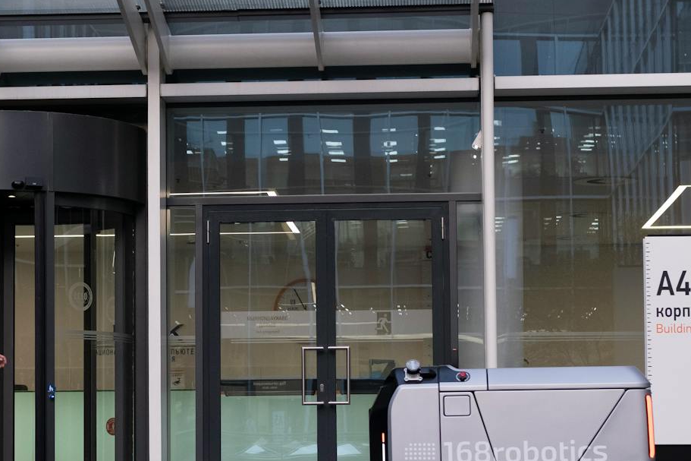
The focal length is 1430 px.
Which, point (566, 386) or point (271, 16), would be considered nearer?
point (566, 386)

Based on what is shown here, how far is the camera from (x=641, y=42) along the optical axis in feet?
41.7

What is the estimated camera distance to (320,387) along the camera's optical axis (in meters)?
12.5

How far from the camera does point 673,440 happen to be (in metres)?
11.3

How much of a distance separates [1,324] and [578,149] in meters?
5.38

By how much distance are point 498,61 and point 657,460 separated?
3688 millimetres

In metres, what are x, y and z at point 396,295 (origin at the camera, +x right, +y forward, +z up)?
(0.44, 12.55, -0.56)

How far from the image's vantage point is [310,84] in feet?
41.3

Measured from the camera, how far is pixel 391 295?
1255cm

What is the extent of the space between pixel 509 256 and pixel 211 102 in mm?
2963

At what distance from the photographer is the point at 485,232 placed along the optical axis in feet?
41.0

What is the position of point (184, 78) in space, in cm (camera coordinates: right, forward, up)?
(-144, 1281, 135)

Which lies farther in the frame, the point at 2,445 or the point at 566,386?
the point at 2,445

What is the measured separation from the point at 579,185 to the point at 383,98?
6.18 feet

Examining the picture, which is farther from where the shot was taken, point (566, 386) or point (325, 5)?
point (325, 5)

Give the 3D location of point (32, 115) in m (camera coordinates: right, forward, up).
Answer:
(-2.63, 11.99, 0.96)

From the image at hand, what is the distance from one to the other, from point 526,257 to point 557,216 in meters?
0.46

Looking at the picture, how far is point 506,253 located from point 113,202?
3.46 m

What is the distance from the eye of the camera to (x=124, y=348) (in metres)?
12.4

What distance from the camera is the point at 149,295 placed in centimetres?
1248

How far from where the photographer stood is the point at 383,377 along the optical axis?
12.5 m
